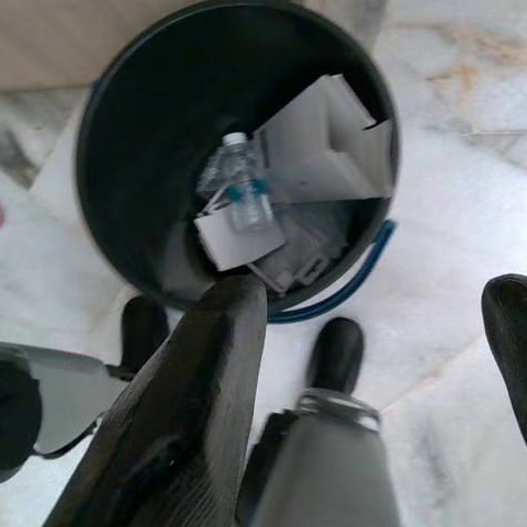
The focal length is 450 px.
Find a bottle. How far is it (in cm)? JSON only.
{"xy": [247, 191], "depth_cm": 58.9}
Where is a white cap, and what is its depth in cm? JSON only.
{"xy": [237, 137], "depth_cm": 59.2}
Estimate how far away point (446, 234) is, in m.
0.636
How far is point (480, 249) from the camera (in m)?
0.631
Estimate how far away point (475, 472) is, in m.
0.608
